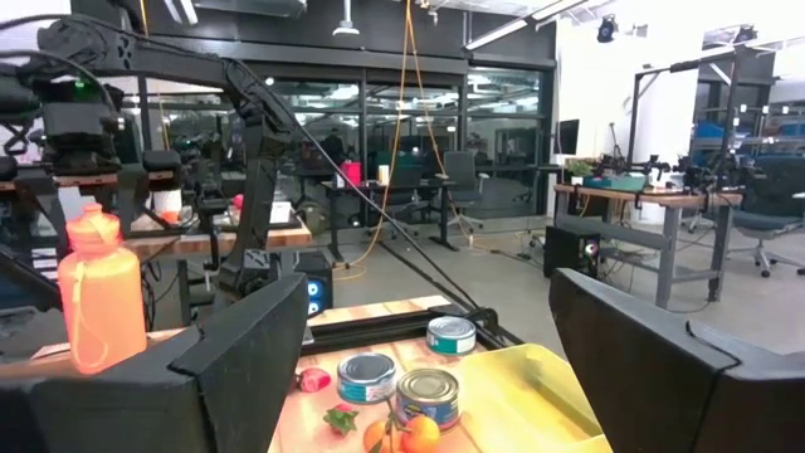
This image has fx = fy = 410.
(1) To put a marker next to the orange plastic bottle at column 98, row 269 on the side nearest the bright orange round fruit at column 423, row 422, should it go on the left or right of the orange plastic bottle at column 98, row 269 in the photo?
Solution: right
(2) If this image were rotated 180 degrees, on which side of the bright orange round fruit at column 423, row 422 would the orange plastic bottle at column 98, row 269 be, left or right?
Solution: right
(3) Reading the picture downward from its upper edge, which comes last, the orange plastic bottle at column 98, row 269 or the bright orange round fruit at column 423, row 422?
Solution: the bright orange round fruit
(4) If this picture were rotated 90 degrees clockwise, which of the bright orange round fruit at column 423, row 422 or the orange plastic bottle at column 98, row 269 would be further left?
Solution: the bright orange round fruit
